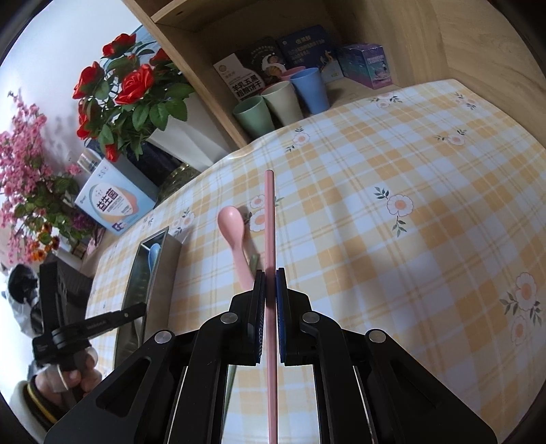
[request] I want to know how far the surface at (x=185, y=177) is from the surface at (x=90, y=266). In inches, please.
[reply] about 28.2 inches
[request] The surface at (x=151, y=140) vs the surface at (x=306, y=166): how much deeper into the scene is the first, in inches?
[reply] about 2.1 inches
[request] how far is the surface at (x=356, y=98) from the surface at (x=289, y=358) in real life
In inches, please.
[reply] about 21.3 inches
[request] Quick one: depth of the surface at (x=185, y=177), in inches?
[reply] about 23.5 inches
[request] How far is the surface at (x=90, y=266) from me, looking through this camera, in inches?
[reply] about 29.0 inches
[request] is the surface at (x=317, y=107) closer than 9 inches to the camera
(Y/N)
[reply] N
